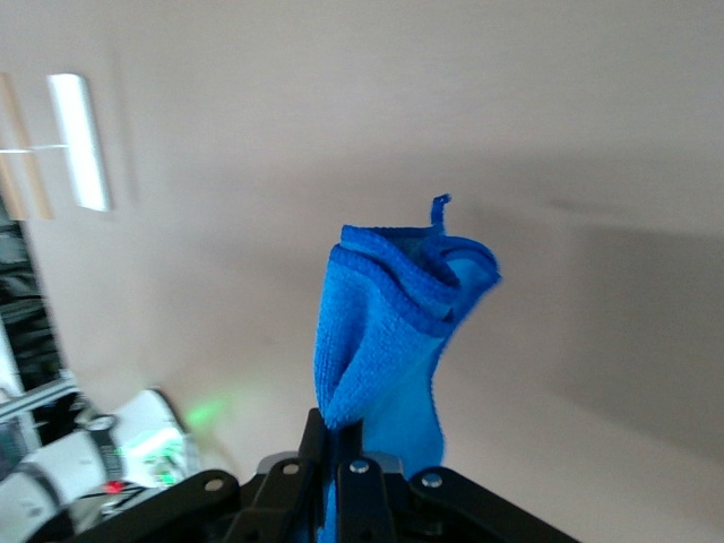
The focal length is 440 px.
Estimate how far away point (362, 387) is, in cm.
14.2
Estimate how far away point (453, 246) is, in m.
0.144
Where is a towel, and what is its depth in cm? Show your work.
Pixel: (401, 287)
Edge pixels: (320, 301), (447, 342)
Span in pixels = √((447 - 320)² + (342 - 301)²) = 133 px
Physical span ≈ 4.4 cm
Depth = focal length × physical span / span in pixels = 440 × 4.4 / 133 = 14.6 cm
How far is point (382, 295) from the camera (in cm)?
13.8
